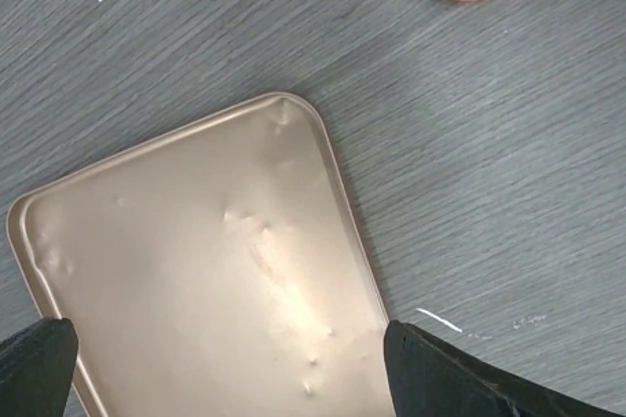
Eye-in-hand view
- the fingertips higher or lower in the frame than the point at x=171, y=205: Lower.
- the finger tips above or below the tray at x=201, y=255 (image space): Below.
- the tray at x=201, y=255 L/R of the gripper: Left.
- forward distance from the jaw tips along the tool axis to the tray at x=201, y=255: 4.1 inches.
